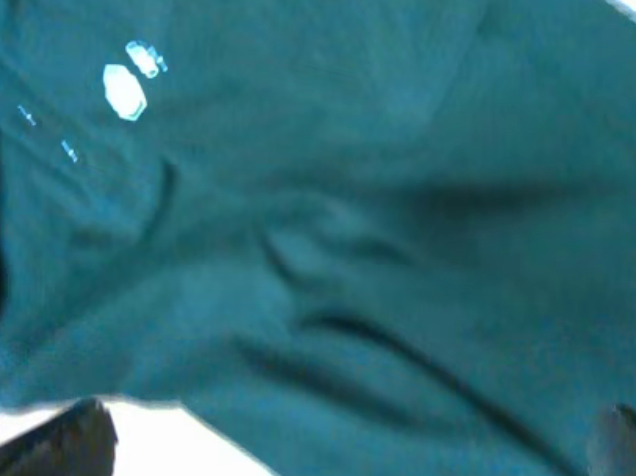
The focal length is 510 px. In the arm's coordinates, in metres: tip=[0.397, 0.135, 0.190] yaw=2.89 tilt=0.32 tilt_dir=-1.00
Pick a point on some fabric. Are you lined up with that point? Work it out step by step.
Fabric: at (440, 227)
Going straight down, the gripper lands at: (436, 234)
Gap right in the picture ≈ 0.002 m
Gap up in the picture ≈ 0.004 m
Picture right, in the arm's axes = (cos(yaw), sin(yaw)) = (cos(2.89), sin(2.89)) = (-0.969, 0.249)
Picture up, in the arm's axes = (-sin(yaw), cos(yaw)) = (-0.249, -0.969)
Move = gap right · picture right + gap up · picture up = 0.002 · (-0.969, 0.249) + 0.004 · (-0.249, -0.969) = (-0.003, -0.003) m
Target = tip + move = (0.397, 0.135) + (-0.003, -0.003) = (0.394, 0.132) m
Length of the move = √((-0.003)² + (-0.003)²) = 0.004 m
Lined up (within 0.02 m)? 0.004 < 0.02, so yes
